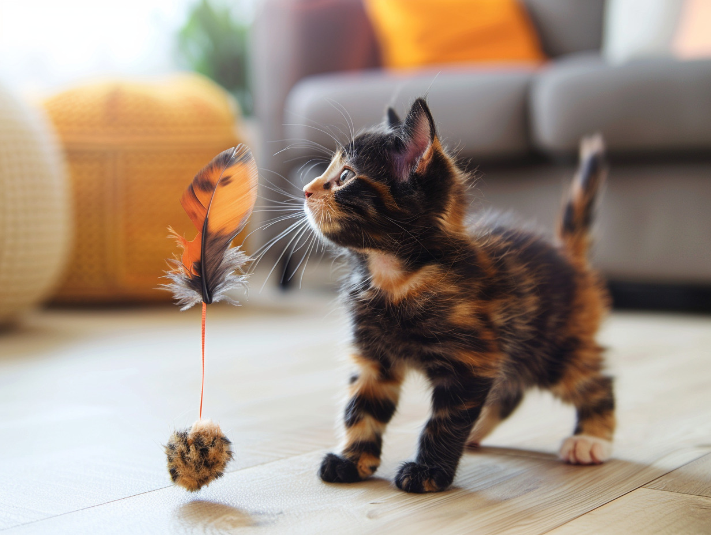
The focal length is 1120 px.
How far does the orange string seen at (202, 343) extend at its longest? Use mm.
66
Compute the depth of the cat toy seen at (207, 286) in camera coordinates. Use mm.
643
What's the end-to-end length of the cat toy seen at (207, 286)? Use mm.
197
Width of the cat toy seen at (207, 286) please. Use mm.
44
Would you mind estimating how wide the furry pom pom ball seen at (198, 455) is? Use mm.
41
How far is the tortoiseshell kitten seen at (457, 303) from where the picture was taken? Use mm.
676
